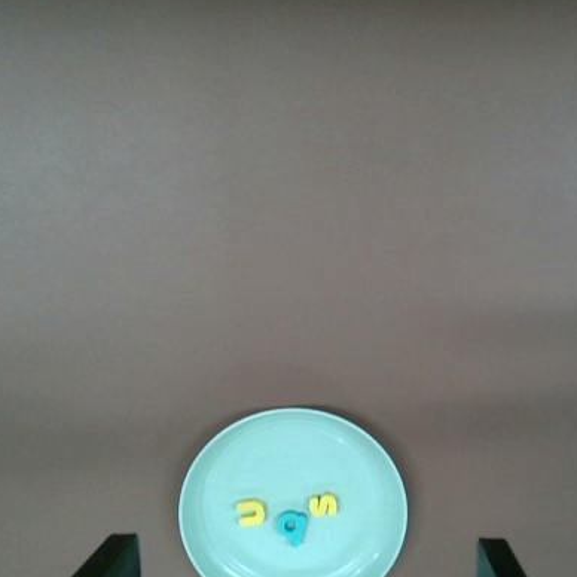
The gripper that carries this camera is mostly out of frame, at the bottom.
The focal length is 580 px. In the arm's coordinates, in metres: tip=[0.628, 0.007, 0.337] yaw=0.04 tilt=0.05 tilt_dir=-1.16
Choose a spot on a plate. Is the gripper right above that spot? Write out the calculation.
Plate: pixel (293, 501)
Spot straight below the gripper: (327, 347)
Gap right in the image ≈ -0.033 m
Gap up in the image ≈ -0.141 m
Image right, in the arm's axes = (cos(yaw), sin(yaw)) = (cos(0.04), sin(0.04)) = (0.999, 0.040)
Image up, in the arm's axes = (-sin(yaw), cos(yaw)) = (-0.040, 0.999)
Move = gap right · image right + gap up · image up = -0.033 · (0.999, 0.040) + (-0.141) · (-0.040, 0.999) = (-0.027, -0.142) m
New position = tip + move = (0.628, 0.007) + (-0.027, -0.142) = (0.601, -0.135) m
Distance to move = √((-0.027)² + (-0.142)²) = 0.145 m
Lined up (within 0.02 m)? 0.145 ≥ 0.02, so no
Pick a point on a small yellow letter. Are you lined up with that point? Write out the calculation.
Small yellow letter: pixel (323, 503)
Spot straight below the gripper: (327, 347)
Gap right in the image ≈ -0.006 m
Gap up in the image ≈ -0.139 m
Image right, in the arm's axes = (cos(yaw), sin(yaw)) = (cos(0.04), sin(0.04)) = (0.999, 0.040)
Image up, in the arm's axes = (-sin(yaw), cos(yaw)) = (-0.040, 0.999)
Move = gap right · image right + gap up · image up = -0.006 · (0.999, 0.040) + (-0.139) · (-0.040, 0.999) = (0.000, -0.139) m
New position = tip + move = (0.628, 0.007) + (0.000, -0.139) = (0.628, -0.132) m
Distance to move = √(0.000² + (-0.139)²) = 0.139 m
Lined up (within 0.02 m)? 0.139 ≥ 0.02, so no
